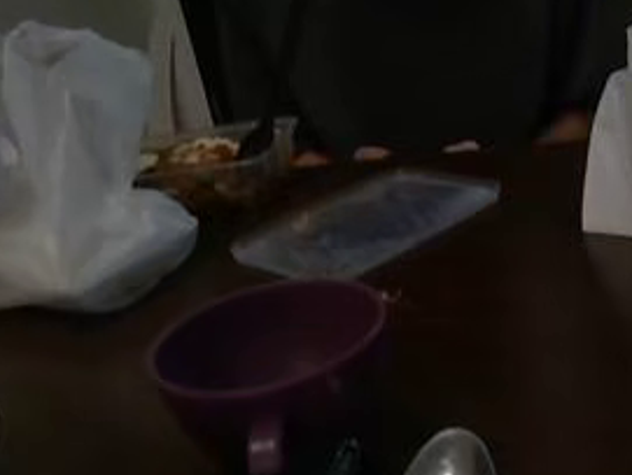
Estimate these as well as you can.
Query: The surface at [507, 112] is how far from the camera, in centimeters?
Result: Its depth is about 101.0 cm.
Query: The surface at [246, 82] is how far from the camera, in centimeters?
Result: Its depth is about 110.7 cm.
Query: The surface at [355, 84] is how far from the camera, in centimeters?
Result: Its depth is about 103.5 cm.
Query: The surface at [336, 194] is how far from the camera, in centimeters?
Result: Its depth is about 72.0 cm.
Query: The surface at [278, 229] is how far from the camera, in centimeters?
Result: Its depth is about 67.8 cm.
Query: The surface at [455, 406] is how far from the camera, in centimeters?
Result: Its depth is about 40.9 cm.
